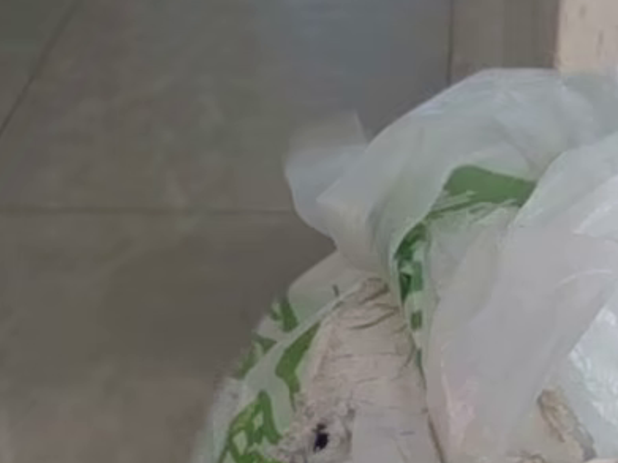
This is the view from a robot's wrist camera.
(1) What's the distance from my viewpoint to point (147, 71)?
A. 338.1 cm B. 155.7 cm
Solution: B
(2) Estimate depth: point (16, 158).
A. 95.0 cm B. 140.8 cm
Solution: B
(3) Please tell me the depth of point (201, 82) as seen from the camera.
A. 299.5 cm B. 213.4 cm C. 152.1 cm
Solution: C
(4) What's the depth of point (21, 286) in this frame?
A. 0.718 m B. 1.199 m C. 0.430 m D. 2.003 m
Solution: B
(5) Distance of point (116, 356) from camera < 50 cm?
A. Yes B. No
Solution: B
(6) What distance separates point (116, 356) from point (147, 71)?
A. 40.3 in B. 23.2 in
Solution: B
